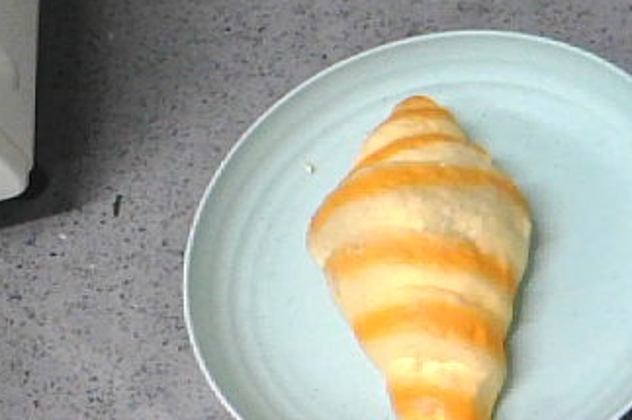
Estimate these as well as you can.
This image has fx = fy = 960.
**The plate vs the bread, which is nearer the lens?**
bread

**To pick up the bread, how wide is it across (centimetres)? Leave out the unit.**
7.3

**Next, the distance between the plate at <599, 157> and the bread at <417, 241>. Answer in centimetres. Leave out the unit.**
9.6

